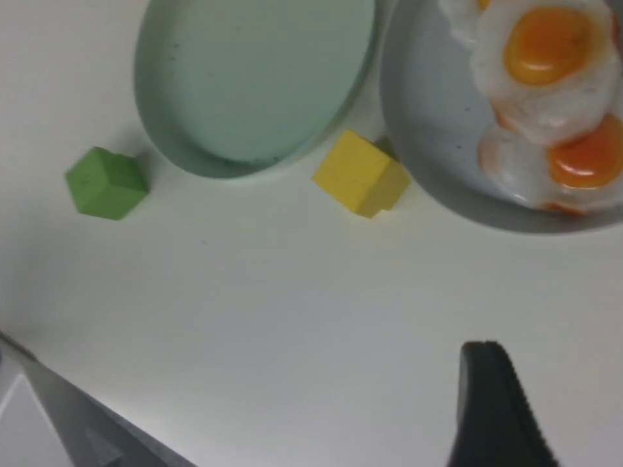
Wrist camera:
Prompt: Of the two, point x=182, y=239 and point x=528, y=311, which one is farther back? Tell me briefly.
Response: It's point x=182, y=239.

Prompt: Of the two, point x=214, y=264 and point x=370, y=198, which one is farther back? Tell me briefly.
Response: It's point x=214, y=264.

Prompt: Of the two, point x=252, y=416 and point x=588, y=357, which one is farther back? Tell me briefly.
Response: It's point x=252, y=416.

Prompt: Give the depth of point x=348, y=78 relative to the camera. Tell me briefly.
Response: 35.9 cm from the camera.

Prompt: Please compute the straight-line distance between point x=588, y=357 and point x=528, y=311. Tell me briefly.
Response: It comes to 3.5 cm.

